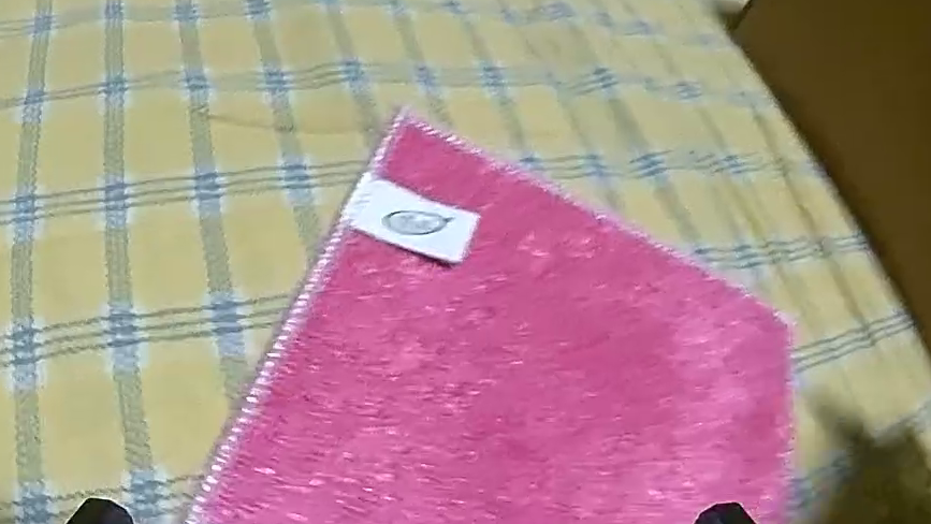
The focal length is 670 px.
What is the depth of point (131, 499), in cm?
14.7
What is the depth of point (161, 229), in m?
0.183
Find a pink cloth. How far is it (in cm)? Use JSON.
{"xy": [526, 418], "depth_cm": 18.4}
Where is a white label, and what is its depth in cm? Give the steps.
Pixel: (383, 208)
Opposite edges: (352, 199), (470, 242)
Apparent size = sqrt((470 - 352)**2 + (242 - 199)**2) = 126 px
Physical size ~ 3.9 cm
Distance from the camera = focal length * physical size / apparent size = 670 * 3.9 / 126 = 20.7 cm
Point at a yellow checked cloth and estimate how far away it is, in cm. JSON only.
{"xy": [162, 34], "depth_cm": 21.8}
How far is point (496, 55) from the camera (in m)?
0.259
